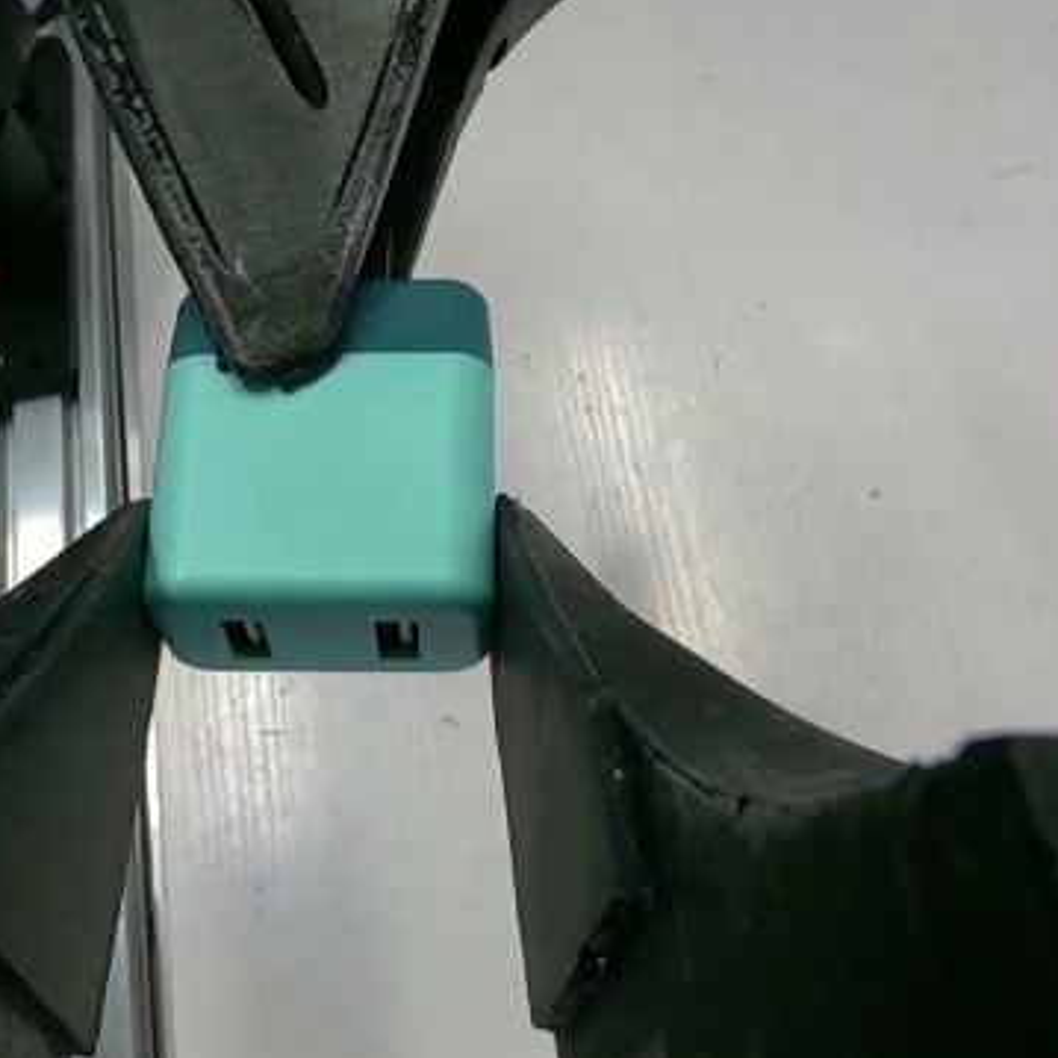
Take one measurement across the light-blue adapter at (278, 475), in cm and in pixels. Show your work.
Physical size ~ 3.9 cm
Opposite edges: (157, 475), (493, 475)
Size in the image = 493 - 157 = 336 px
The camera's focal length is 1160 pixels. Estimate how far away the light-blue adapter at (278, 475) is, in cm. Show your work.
Depth = focal length * physical size / size in the image = 1160 * 3.9 / 336 = 13.5 cm
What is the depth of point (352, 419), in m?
0.135
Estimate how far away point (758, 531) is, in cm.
43.3
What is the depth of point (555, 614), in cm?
10.3
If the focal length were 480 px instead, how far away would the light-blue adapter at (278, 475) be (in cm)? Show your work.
Depth = focal length * physical size / size in the image = 480 * 3.9 / 336 = 5.6 cm
